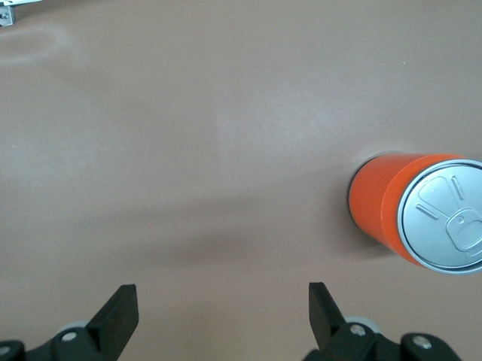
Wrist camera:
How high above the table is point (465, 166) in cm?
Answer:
about 20.0 cm
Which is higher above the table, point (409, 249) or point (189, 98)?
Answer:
point (409, 249)
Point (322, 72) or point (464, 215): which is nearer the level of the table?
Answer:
point (322, 72)
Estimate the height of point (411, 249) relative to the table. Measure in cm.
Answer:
about 19.9 cm
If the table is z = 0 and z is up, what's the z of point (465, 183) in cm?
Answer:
about 20.1 cm
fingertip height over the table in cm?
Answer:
about 46.3 cm
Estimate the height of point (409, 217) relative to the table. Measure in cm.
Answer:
about 20.1 cm
